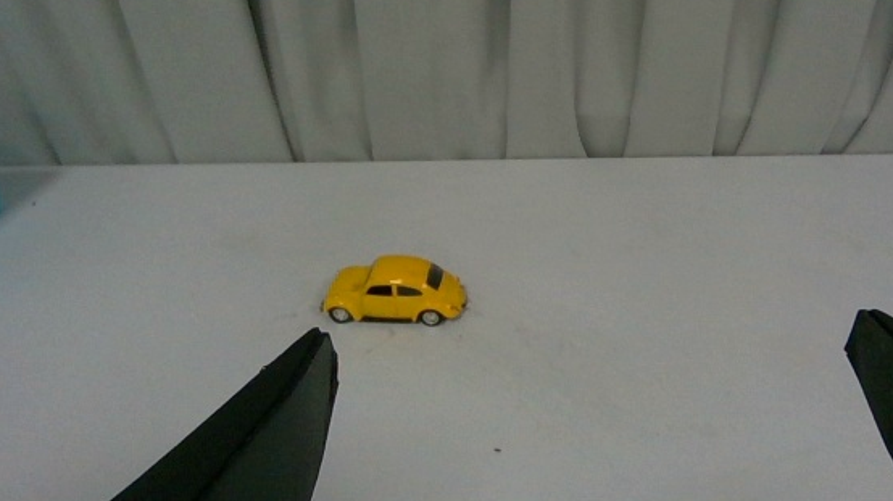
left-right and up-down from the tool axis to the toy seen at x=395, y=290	90 mm left, 213 mm down
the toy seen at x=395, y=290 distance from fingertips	357 mm
